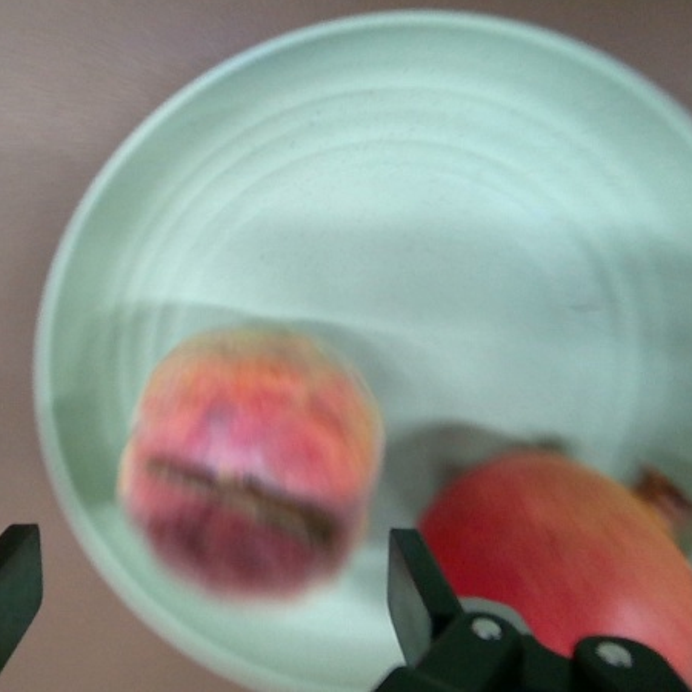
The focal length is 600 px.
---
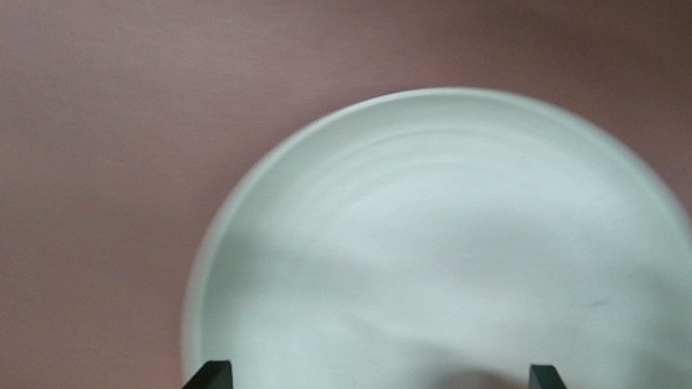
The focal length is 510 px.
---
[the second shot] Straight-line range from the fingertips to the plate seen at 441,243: 83 mm.
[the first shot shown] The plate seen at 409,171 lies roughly 127 mm from the fingertips.
